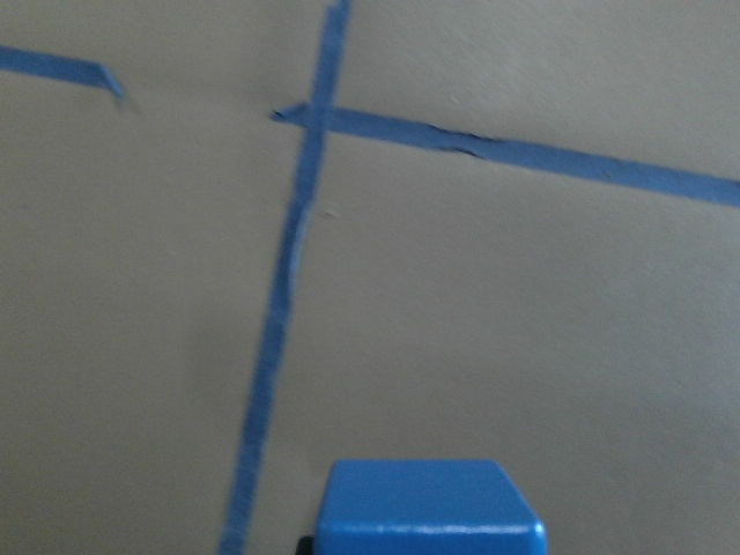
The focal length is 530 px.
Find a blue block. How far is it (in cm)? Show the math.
Position in the image: (384, 508)
Opposite edges: (322, 507), (528, 507)
Apparent size = 528 − 322 = 206 px
Actual size ≈ 4.7 cm
Distance from the camera = focal length × actual size ÷ apparent size = 530 × 4.7 ÷ 206 = 12.1 cm
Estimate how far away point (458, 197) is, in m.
0.210
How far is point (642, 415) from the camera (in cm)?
20.2
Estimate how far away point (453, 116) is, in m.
0.212
